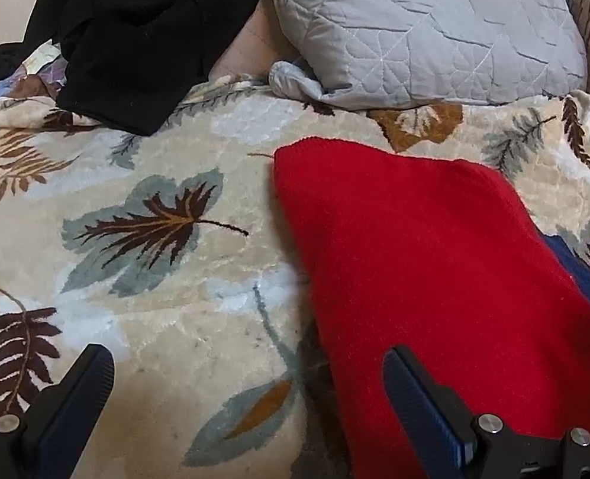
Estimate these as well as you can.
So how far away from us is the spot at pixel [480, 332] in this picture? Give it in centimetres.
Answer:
I'd say 15.0 centimetres.
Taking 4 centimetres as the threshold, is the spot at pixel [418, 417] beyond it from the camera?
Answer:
yes
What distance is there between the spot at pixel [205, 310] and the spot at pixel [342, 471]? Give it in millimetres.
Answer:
Approximately 129 millimetres.
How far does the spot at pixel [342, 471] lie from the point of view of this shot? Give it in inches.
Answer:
Around 6.2 inches.
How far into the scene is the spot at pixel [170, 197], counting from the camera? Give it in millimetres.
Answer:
Looks like 302 millimetres.
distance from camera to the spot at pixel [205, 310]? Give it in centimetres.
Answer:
The camera is 22.3 centimetres from the spot at pixel [205, 310].
